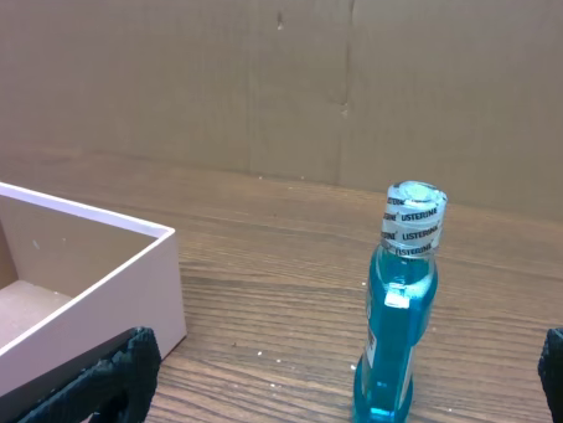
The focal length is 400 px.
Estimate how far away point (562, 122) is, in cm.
53.6
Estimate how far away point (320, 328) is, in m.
0.36
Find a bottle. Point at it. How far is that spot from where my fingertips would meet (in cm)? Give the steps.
Where the fingertips would meet: pixel (342, 351), depth ≈ 9.5 cm
Bottle: pixel (403, 273), depth ≈ 20.5 cm
Ahead = object depth − fingertip depth = 20.5 − 9.5 = 11.0 cm
Right of the fingertips ≈ 3.1 cm
Down from the fingertips ≈ 0.1 cm
Distance = √(ahead² + right² + down²) = √(11.0² + 3.1² + 0.1²) = 11.4 cm
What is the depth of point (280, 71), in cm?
57.3
